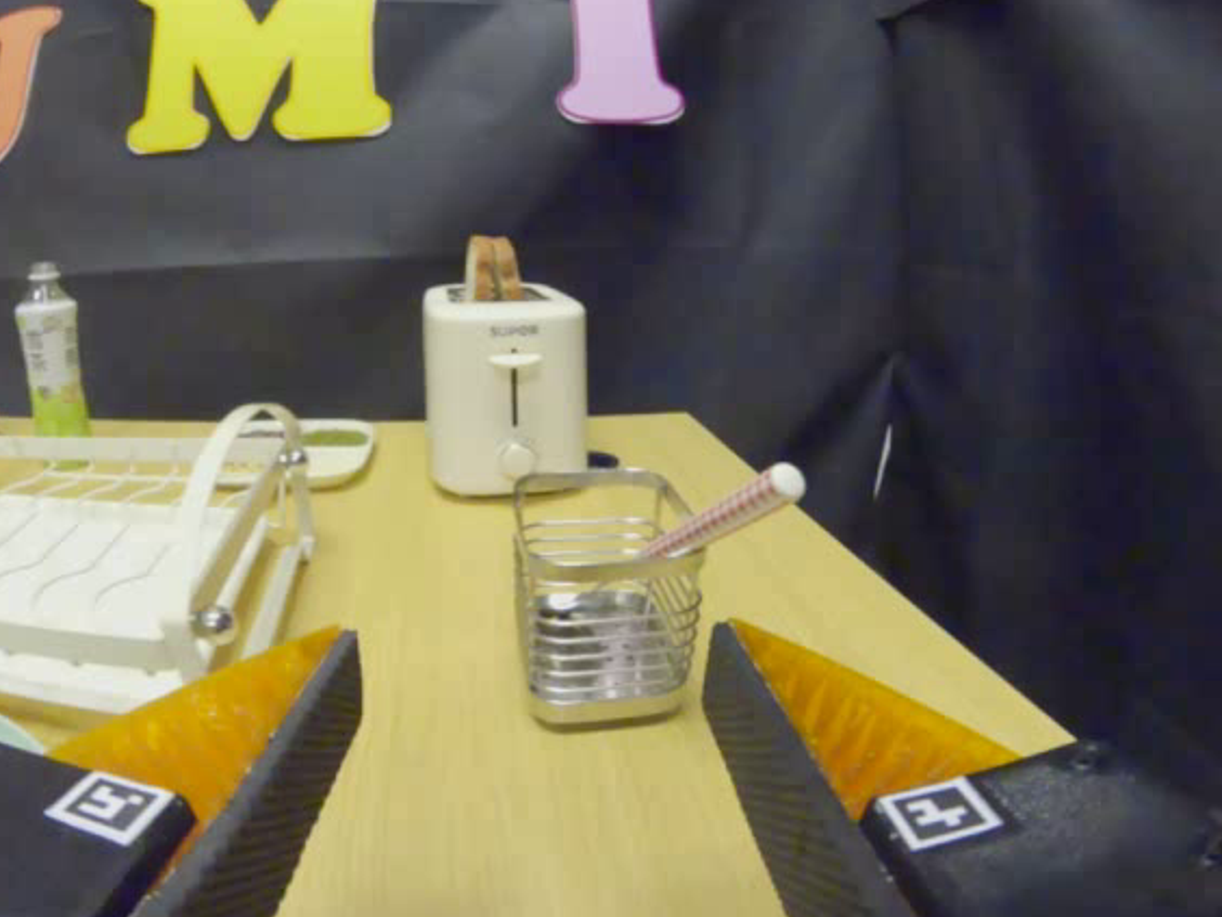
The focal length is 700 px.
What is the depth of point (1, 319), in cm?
72.2
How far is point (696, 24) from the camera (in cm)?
82.2
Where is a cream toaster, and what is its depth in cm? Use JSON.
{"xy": [503, 347], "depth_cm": 49.3}
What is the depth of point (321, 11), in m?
0.76
